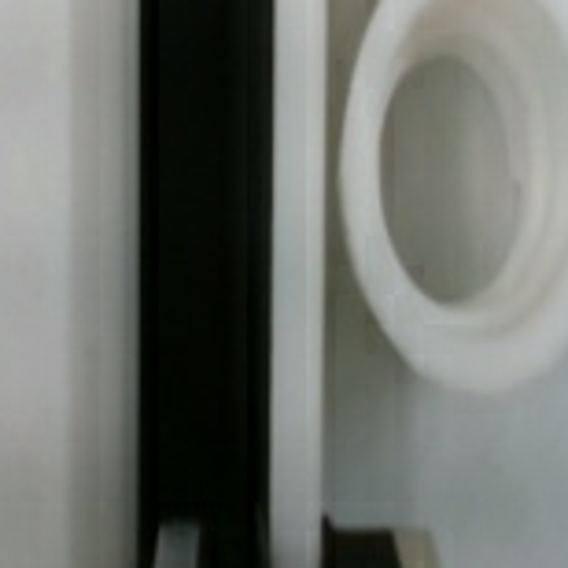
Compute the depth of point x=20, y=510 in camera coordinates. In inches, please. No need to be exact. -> I'd estimate 3 inches.
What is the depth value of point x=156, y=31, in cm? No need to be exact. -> Roughly 11 centimeters.
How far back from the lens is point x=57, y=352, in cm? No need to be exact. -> That's 8 centimeters.
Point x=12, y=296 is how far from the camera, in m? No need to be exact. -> 0.08 meters or so.
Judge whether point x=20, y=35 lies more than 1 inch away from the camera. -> yes
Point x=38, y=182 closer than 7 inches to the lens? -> yes
